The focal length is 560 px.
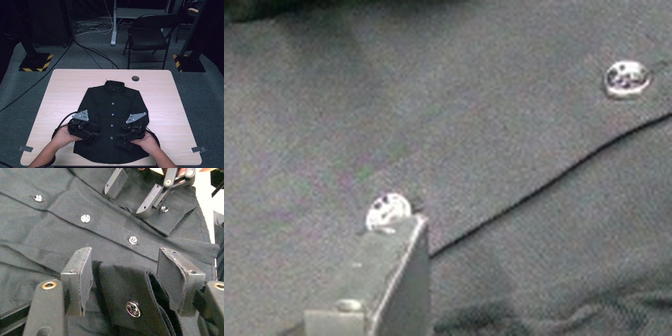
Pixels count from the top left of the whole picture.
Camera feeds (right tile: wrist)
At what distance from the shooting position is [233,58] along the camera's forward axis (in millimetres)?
192

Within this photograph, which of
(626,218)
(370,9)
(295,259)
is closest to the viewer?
(626,218)

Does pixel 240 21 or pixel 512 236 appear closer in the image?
pixel 512 236

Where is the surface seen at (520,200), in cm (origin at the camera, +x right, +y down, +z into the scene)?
(1.6, 0.7, 12.5)

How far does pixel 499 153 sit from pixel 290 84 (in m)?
0.075

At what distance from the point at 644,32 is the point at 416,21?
68 millimetres

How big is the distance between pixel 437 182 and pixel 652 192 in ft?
0.164

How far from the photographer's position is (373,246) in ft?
0.286

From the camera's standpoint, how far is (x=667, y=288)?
104 millimetres

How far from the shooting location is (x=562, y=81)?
140mm

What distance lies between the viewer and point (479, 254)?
0.122m

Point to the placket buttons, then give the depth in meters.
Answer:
(626, 78), 0.132 meters

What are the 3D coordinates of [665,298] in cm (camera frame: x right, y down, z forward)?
(4.2, 2.5, 10.3)

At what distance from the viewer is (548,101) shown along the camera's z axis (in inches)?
5.41

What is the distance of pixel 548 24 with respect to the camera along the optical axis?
15.4 cm

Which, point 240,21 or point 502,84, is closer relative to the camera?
point 502,84

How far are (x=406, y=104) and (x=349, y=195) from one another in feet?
0.098

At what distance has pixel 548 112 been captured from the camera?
0.445ft
